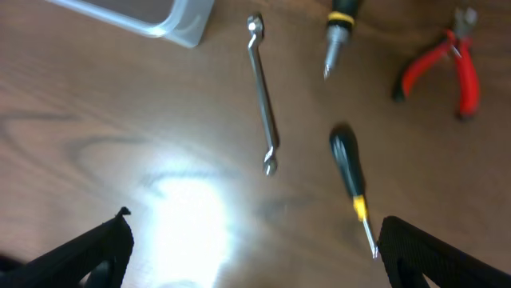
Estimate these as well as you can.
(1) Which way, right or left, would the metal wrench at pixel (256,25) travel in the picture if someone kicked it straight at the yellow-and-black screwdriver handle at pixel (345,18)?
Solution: Right
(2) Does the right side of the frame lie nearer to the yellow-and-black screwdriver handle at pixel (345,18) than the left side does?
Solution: Yes
